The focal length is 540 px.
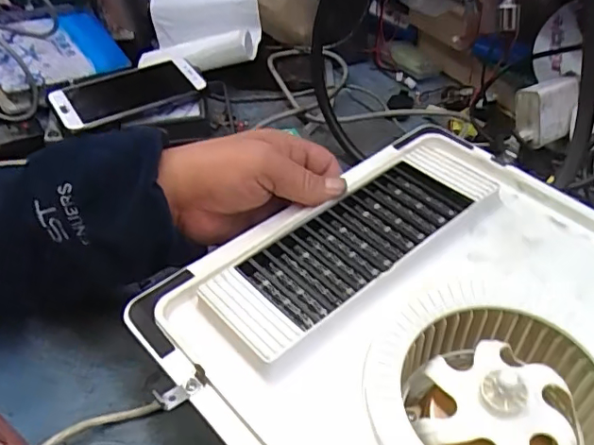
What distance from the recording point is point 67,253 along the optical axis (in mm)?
377

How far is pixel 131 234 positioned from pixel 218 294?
75mm

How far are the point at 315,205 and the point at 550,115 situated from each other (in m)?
0.29

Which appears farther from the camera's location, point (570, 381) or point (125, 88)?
point (125, 88)

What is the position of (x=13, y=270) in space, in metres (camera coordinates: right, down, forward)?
(-0.194, 0.034, 0.387)

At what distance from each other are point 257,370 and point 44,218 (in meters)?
0.17

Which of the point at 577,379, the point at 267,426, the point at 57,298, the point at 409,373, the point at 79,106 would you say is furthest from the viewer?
the point at 79,106

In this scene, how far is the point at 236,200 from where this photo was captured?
0.37 m

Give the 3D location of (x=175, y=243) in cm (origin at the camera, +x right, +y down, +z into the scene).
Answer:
(-8.1, 1.5, 36.8)

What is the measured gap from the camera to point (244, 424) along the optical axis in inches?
10.94

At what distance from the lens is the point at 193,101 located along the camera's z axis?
0.60m

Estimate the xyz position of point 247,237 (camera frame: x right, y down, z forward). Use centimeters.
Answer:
(-3.4, 1.1, 38.4)

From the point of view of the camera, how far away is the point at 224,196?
1.215 ft

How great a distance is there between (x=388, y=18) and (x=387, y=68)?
0.07 m

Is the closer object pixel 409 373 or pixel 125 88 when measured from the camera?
pixel 409 373

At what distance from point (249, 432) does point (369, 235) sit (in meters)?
0.16

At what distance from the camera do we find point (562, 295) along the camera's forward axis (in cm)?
32.6

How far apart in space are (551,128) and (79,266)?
1.476 feet

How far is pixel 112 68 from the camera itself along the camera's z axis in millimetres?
668

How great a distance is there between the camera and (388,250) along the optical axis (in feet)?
1.20

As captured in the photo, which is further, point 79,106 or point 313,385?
point 79,106

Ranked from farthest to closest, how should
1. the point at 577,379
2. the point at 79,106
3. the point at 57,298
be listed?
the point at 79,106 → the point at 57,298 → the point at 577,379

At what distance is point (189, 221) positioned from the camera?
15.11 inches
